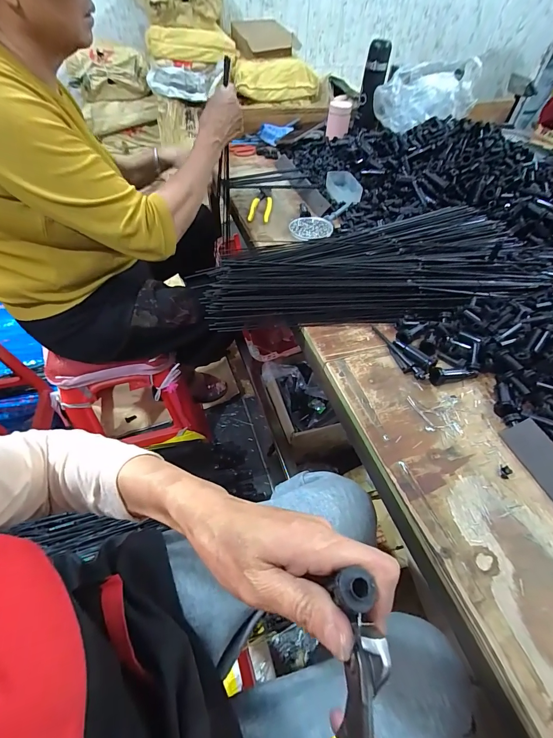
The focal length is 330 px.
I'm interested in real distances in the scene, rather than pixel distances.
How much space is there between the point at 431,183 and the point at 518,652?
0.80 metres

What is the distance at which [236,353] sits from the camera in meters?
1.43

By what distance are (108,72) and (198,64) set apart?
1.417 feet

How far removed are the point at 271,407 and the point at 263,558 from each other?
0.90 meters

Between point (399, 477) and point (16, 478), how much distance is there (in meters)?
0.37

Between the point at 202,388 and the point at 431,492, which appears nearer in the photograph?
the point at 431,492

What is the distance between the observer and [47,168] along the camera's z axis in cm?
48.7

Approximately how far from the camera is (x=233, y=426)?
1.25m

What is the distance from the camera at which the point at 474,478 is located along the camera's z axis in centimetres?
37.5

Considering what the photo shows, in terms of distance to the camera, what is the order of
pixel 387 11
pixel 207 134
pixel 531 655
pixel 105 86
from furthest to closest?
pixel 387 11, pixel 105 86, pixel 207 134, pixel 531 655

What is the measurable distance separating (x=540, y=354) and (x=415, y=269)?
0.21 meters

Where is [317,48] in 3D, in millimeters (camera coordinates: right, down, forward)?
(252, -1952, 2035)

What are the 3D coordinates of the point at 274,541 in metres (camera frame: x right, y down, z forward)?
(-0.001, 0.098, 0.191)

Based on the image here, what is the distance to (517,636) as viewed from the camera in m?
0.28

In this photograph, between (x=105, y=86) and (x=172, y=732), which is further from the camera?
(x=105, y=86)

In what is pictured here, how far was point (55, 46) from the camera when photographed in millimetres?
516

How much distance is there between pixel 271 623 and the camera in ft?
2.16

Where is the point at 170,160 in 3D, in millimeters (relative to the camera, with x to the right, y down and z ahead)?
(-249, -488, 781)

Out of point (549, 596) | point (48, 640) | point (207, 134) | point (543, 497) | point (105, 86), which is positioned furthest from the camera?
point (105, 86)

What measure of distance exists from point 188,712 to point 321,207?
2.690 feet

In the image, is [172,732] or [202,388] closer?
[172,732]

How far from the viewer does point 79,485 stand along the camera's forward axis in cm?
30.7

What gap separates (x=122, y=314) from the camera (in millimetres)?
720
